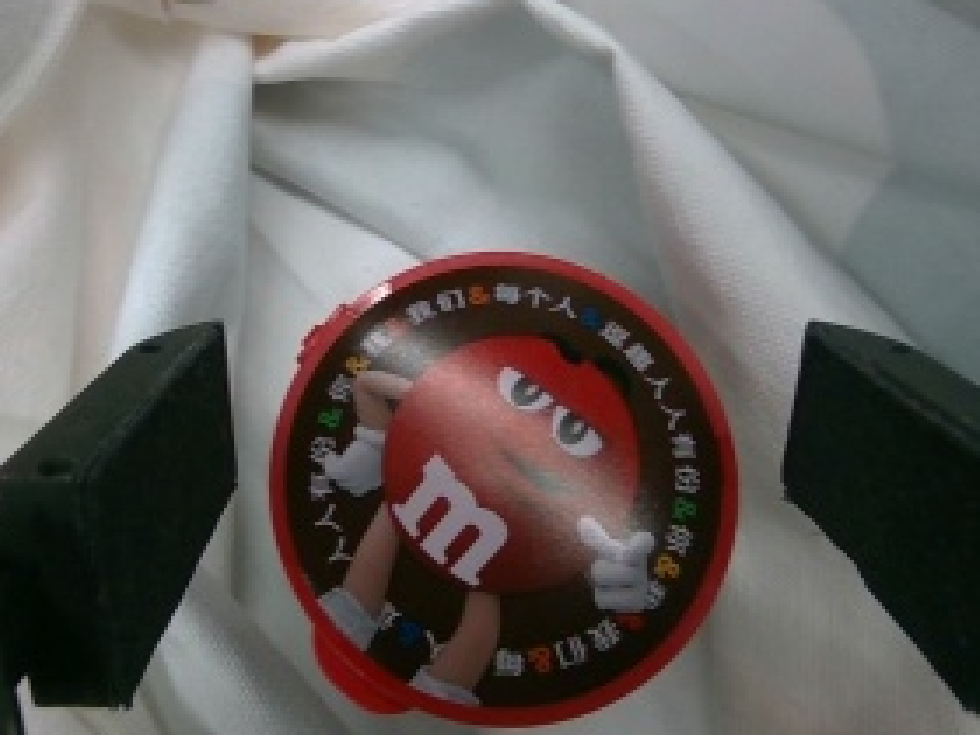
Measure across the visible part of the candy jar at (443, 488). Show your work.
True size ≈ 6.2 cm
Endpoints: (274, 488), (736, 488)
Size in pixels = 736 − 274 = 462 px
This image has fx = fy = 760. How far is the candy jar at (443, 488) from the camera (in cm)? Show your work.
Depth = focal length × true size / size in pixels = 760 × 6.2 / 462 = 10.2 cm
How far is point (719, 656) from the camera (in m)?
0.154
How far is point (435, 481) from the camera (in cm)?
10.1
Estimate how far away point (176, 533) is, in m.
0.079
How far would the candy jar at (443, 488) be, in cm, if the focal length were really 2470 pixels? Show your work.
Depth = focal length × true size / size in pixels = 2470 × 6.2 / 462 = 33.1 cm
